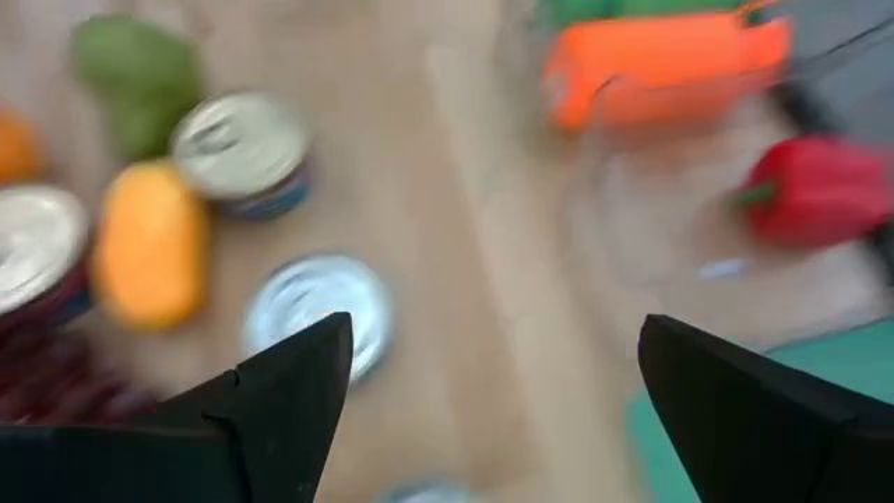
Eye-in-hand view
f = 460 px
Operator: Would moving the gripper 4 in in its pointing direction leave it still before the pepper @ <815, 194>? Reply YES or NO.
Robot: YES.
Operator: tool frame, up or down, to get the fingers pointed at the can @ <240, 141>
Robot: Go up.
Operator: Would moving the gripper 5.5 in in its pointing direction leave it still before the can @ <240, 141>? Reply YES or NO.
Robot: YES.
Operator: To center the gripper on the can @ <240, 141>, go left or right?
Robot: Left for the can @ <240, 141>.
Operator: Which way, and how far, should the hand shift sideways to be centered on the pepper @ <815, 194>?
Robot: 0.232 m right, more or less.
